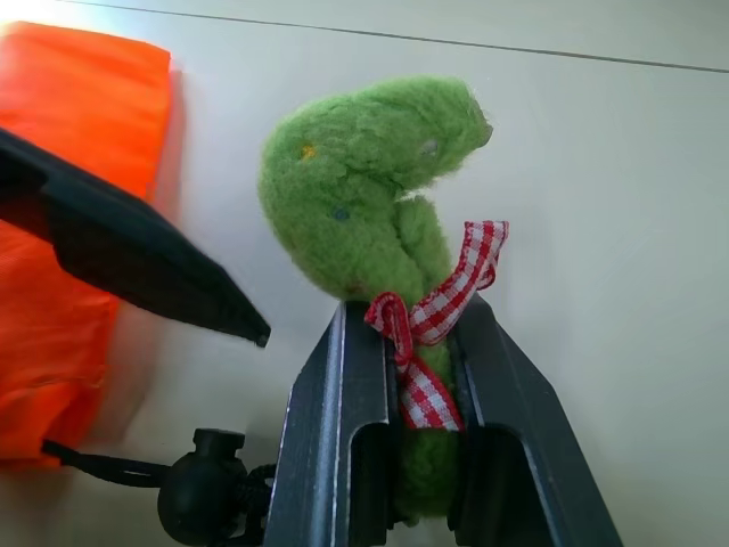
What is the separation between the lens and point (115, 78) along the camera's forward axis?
0.627ft

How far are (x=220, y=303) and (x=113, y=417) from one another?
4.7 centimetres

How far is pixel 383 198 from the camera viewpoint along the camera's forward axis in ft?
0.263

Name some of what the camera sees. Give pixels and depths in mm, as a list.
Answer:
- fuzzy green charm (367, 217): 77 mm
- red-checked ribbon bow (439, 313): 70 mm

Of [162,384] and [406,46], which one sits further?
[406,46]

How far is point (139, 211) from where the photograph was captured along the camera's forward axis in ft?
0.282

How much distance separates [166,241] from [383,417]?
56 millimetres

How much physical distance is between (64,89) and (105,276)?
128 mm

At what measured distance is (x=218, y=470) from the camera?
0.087m

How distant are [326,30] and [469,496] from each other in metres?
0.234

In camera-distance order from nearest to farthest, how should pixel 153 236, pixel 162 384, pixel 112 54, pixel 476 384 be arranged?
pixel 476 384, pixel 153 236, pixel 162 384, pixel 112 54

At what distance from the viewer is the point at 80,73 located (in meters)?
0.185

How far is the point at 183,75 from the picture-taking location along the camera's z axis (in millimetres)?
216

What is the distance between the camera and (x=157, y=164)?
173 millimetres

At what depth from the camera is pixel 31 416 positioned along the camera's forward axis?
108 mm

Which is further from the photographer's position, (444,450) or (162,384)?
(162,384)

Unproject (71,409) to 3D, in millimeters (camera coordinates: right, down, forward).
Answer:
(-72, 35, 112)

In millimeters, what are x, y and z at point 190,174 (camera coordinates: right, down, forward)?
(-61, -36, 165)
